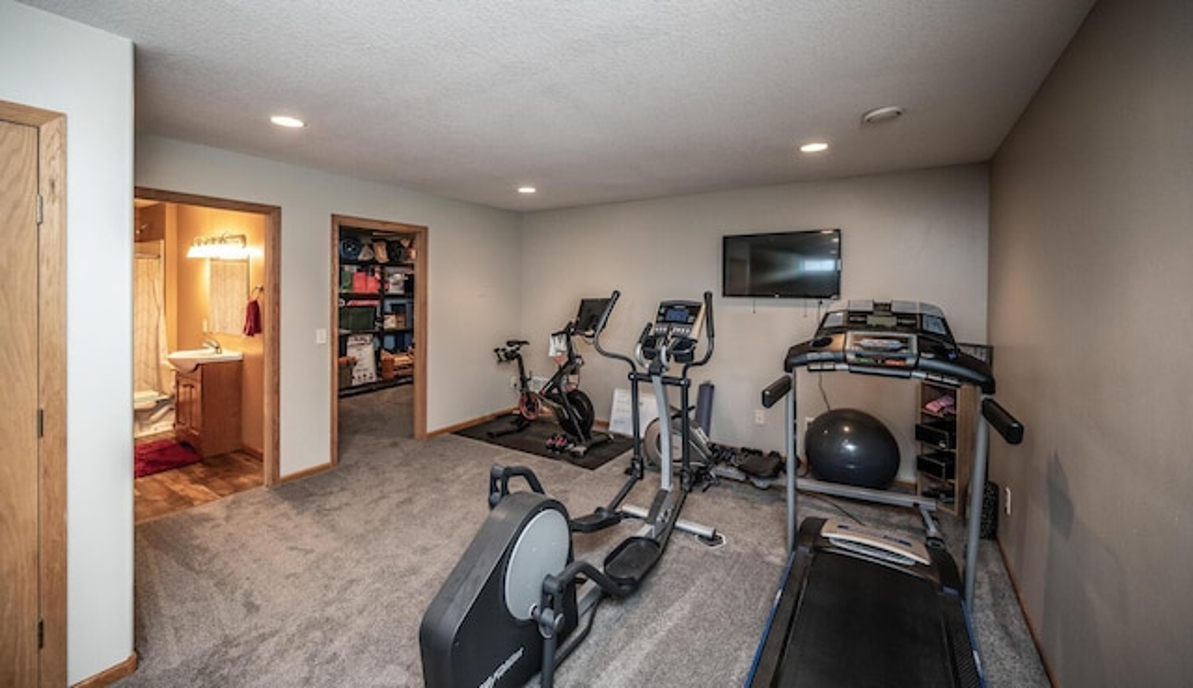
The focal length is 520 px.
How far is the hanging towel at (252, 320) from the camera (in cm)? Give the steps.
Edge pixels: (251, 299), (253, 336)
Real size ≈ 30.9 cm
Size in the image = √((253 − 251)² + (336 − 299)²) = 37 px
Depth = focal length × real size ÷ size in the image = 520 × 30.9 ÷ 37 = 434.3 cm
